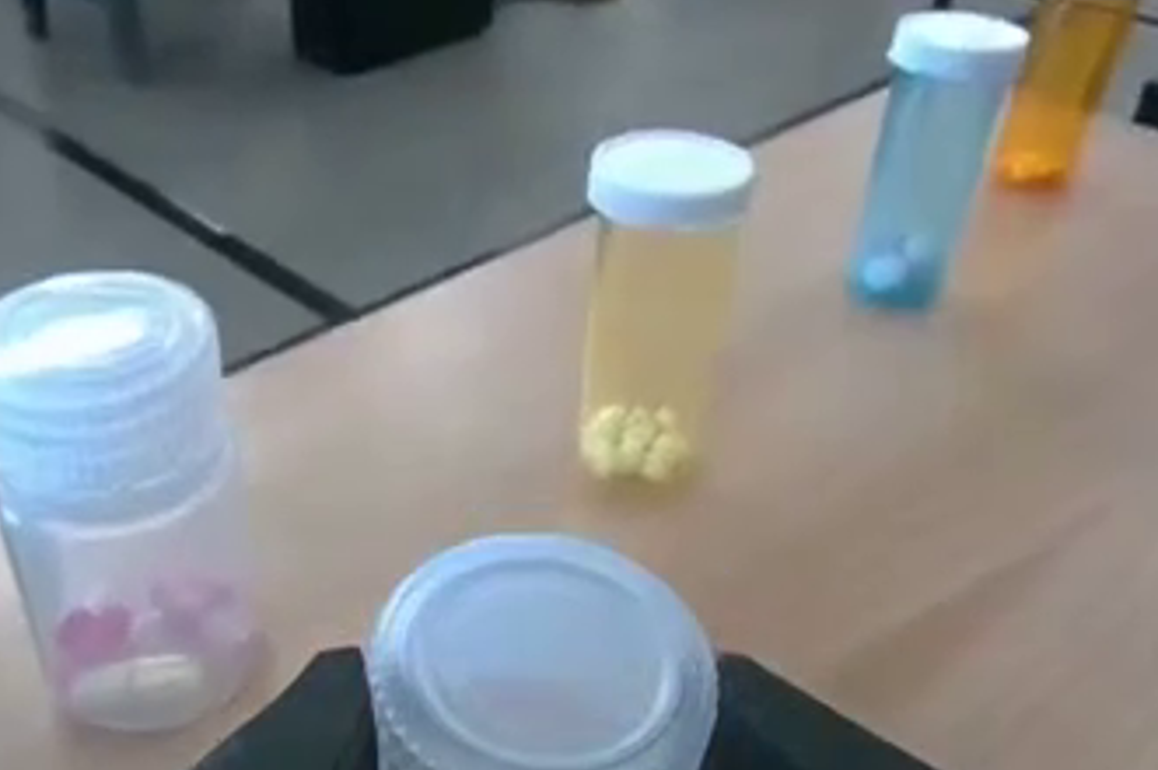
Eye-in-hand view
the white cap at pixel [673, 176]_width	1.0 in
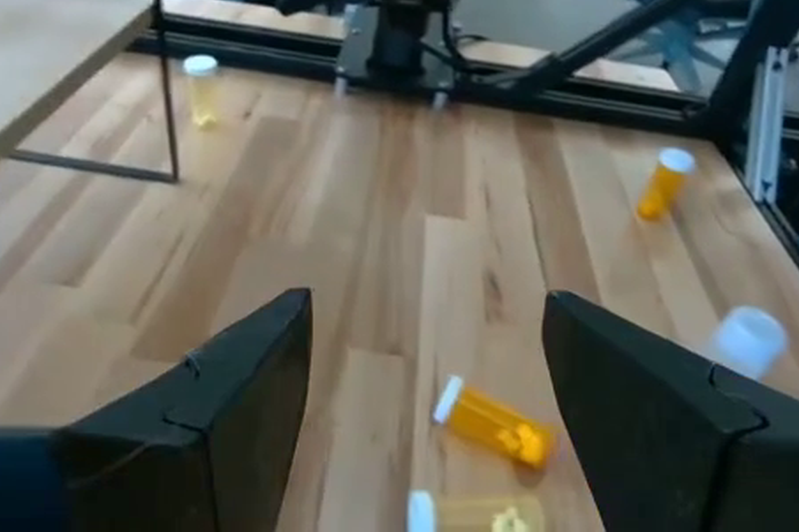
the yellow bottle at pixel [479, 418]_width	1.0 in
